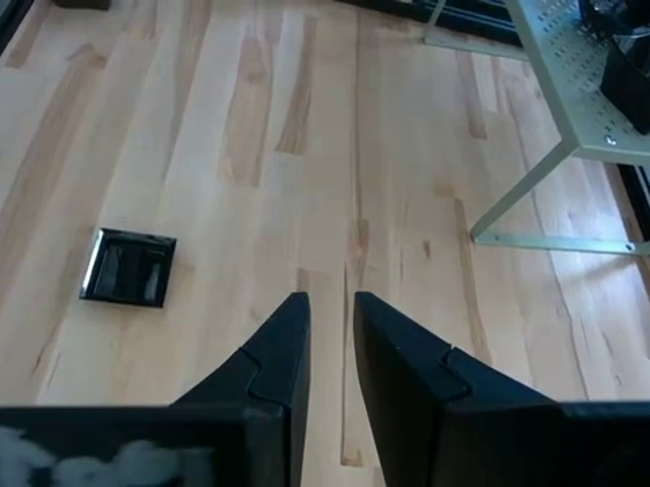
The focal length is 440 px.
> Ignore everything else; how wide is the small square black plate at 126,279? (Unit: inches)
2.4
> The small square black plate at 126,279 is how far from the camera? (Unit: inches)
13.7
